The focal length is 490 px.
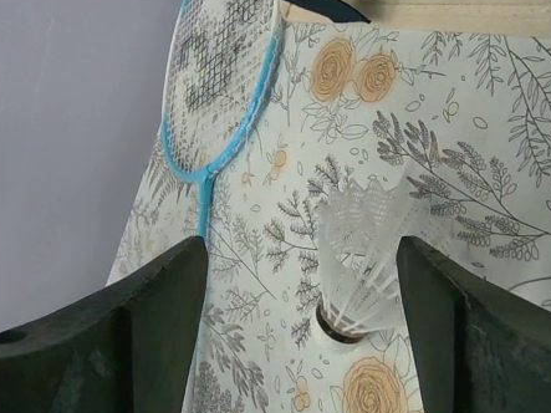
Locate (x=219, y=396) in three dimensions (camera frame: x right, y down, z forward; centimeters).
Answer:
(-3.7, 12.6, 33.1)

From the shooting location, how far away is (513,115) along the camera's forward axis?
18.4 cm

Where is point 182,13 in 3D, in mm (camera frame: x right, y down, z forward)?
(-94, -197, 492)

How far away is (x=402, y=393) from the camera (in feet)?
0.686

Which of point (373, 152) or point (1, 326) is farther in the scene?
point (1, 326)

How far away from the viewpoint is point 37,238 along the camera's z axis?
1.868 feet

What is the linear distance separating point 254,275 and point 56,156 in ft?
1.064

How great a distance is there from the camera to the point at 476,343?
0.082m

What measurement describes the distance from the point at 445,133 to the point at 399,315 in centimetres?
8.1

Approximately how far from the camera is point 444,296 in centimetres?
10.1

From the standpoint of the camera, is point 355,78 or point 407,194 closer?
point 407,194

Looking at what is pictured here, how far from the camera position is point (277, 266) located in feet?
0.982

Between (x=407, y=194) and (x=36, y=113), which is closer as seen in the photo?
(x=407, y=194)

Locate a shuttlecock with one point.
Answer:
(365, 256)

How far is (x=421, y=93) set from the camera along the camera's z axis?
0.225 metres

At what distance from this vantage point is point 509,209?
180mm

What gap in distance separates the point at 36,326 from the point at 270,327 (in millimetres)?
219

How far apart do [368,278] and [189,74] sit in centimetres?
33.0
